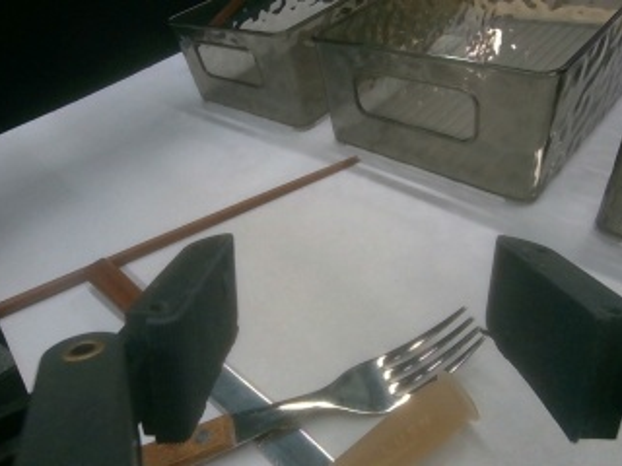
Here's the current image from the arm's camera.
Input: I'd like the distance from the camera to the steel fork located at (x=380, y=379).
Output: 17.6 cm
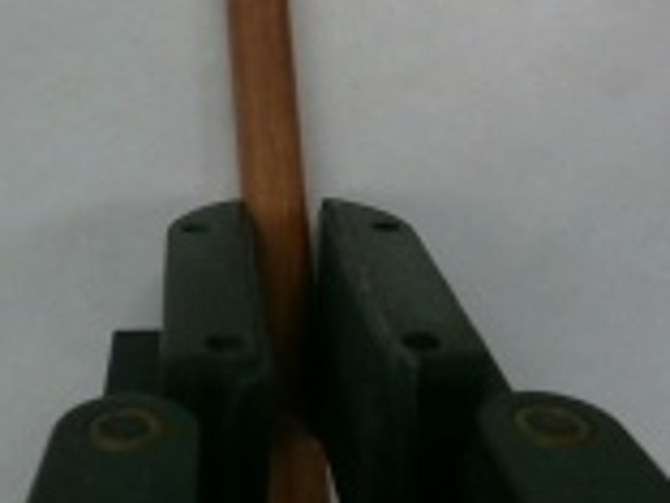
Input: I'd like the distance from the camera to the spot at (x=328, y=475).
Output: 9.6 cm
